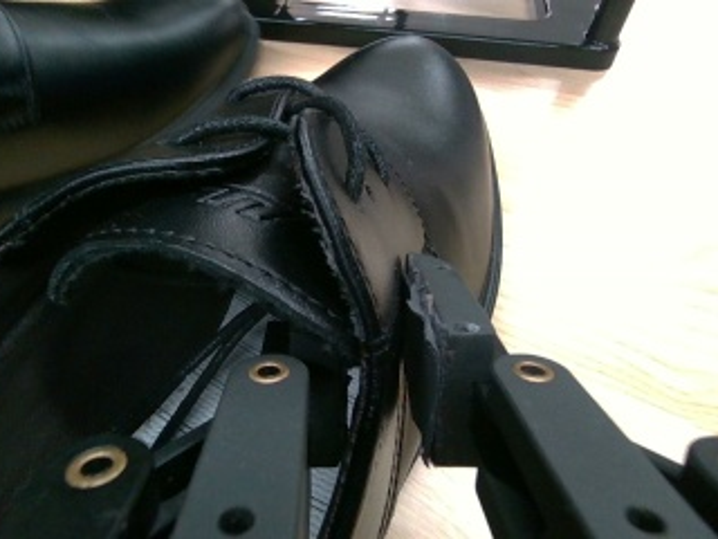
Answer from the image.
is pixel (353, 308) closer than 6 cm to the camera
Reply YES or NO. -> NO
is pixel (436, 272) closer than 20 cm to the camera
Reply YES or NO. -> YES
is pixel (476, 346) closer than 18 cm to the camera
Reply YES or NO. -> YES
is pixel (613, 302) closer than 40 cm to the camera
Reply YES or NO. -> YES
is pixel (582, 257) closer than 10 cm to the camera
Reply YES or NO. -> NO
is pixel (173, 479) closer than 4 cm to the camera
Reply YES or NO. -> NO
